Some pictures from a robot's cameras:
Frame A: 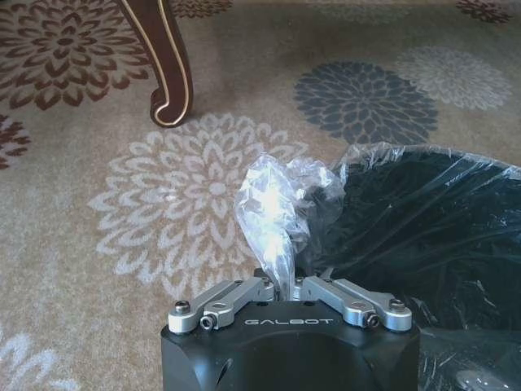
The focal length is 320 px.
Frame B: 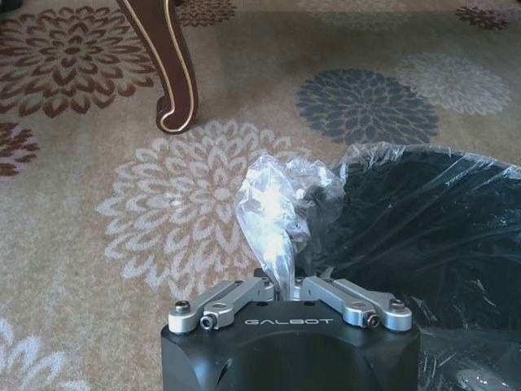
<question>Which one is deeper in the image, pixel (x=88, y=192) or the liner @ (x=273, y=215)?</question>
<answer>pixel (x=88, y=192)</answer>
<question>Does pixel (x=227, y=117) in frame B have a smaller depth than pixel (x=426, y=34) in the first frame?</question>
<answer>yes</answer>
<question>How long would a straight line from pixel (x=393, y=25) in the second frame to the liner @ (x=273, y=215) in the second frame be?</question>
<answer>127.4 cm</answer>
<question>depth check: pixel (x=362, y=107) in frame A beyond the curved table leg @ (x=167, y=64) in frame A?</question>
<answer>yes</answer>
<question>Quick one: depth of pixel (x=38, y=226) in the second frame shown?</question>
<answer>55.7 cm</answer>
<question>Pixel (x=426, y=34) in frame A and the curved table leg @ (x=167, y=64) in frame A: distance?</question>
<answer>94.6 cm</answer>
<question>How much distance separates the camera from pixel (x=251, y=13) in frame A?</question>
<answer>108.4 cm</answer>
